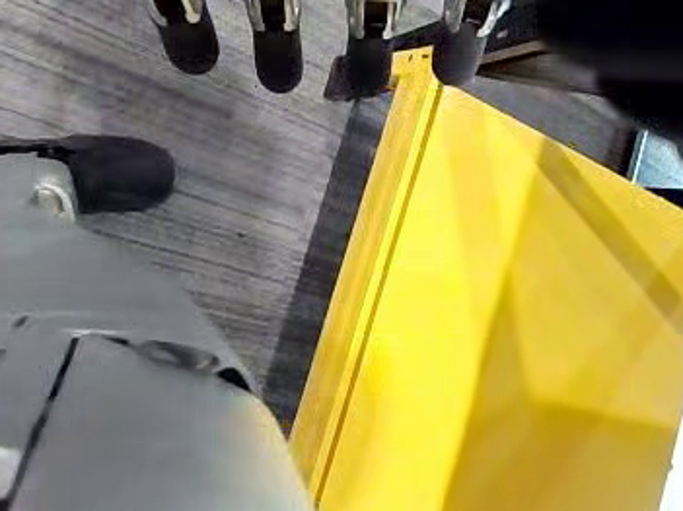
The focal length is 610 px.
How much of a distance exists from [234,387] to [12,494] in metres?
0.049

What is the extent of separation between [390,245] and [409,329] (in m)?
0.062

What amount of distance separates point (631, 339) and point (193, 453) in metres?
0.486

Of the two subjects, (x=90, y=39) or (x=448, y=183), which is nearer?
(x=448, y=183)

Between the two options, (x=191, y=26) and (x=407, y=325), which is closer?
(x=191, y=26)

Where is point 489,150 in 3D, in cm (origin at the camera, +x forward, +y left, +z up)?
(44.7, -10.9, 7.8)

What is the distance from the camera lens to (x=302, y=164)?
0.646 metres

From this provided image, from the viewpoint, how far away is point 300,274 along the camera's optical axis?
25.91 inches

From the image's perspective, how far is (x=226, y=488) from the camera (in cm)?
10.0

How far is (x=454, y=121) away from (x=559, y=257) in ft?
0.455

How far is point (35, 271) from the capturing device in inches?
6.45

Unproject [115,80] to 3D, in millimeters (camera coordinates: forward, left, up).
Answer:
(583, 221, 172)

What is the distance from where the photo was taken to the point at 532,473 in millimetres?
487

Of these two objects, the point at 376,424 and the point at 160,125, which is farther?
the point at 160,125

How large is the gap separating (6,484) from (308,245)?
1.861 ft

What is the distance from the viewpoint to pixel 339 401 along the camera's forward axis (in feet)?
1.391

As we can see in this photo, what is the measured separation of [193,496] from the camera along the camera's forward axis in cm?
9.7

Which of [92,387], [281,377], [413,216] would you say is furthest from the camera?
[281,377]

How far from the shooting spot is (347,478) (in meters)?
0.432

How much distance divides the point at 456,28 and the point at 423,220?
0.265 m

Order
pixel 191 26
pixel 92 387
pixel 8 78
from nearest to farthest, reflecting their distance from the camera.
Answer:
pixel 92 387 → pixel 191 26 → pixel 8 78

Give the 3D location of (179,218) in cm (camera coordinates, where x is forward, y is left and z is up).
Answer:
(61.2, 16.4, 3.8)

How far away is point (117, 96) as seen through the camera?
58.5cm
